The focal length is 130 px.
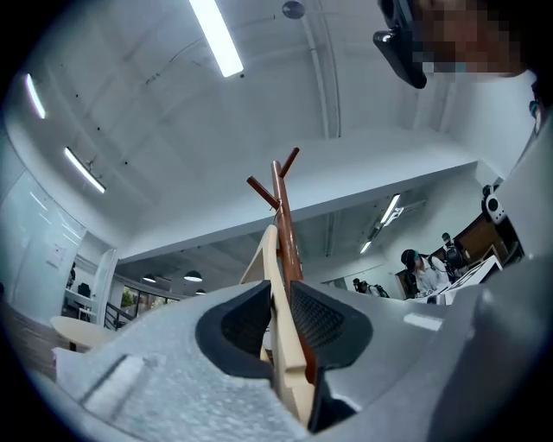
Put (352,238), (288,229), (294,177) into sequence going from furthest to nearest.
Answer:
1. (352,238)
2. (294,177)
3. (288,229)

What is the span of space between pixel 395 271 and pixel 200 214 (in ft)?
23.923

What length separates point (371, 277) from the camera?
475.8 cm

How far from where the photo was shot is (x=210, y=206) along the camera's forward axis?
1.723 m

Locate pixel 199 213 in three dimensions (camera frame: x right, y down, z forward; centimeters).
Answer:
(-112.9, -7.9, 170.8)

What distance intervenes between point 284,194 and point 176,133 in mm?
2623

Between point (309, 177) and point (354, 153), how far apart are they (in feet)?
2.645

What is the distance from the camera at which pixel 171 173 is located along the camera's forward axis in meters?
2.157

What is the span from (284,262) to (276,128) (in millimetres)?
2208

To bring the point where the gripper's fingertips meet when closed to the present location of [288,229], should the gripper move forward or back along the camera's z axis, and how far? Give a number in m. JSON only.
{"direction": "forward", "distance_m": 0.125}

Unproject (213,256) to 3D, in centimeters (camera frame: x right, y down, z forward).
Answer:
(-233.8, 138.4, 439.3)

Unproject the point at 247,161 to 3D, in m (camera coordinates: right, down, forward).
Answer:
(-0.514, -0.996, 2.083)

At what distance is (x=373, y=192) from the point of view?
116.7 cm

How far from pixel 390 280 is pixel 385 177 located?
19.353ft

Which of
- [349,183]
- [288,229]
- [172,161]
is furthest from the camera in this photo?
[172,161]

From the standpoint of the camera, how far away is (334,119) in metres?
1.614

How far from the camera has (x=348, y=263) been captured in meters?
5.243

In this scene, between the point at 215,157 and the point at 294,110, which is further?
the point at 215,157

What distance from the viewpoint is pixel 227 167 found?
2.143m

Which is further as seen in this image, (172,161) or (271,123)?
(172,161)

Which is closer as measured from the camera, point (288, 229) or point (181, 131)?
point (288, 229)

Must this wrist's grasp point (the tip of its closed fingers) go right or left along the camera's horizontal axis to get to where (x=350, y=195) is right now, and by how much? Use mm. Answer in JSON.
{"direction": "right", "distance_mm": 716}

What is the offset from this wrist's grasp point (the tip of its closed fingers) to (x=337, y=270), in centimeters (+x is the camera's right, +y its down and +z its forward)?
(262.7, 222.9, 513.1)

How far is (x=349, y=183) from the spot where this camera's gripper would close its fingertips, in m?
1.476

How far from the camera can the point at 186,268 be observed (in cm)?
448.8

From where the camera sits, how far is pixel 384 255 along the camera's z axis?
493.2cm

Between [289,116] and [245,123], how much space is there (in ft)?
2.205
